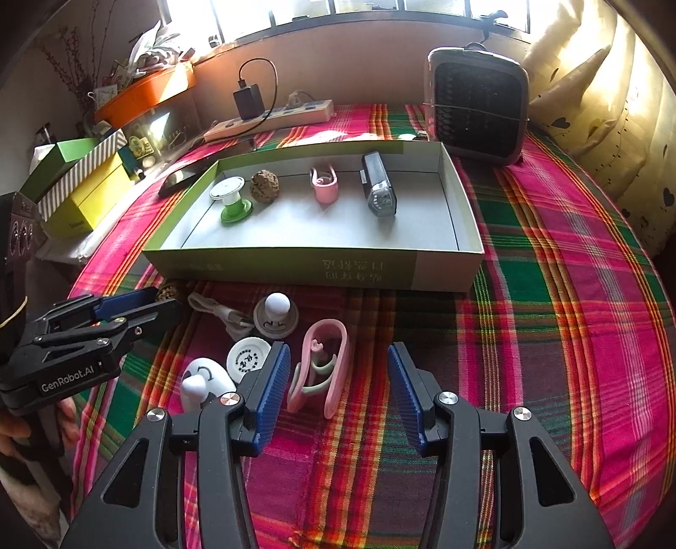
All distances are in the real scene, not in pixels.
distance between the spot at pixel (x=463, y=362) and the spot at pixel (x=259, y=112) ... 51 centimetres
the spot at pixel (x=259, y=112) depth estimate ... 40 centimetres
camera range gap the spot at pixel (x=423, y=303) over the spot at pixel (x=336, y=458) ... 5 centimetres
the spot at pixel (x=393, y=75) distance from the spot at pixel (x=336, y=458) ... 60 centimetres
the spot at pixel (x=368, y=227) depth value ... 19 centimetres
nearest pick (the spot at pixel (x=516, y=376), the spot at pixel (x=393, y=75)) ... the spot at pixel (x=516, y=376)
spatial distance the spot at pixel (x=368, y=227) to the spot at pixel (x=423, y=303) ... 8 centimetres
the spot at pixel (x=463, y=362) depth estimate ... 12 centimetres
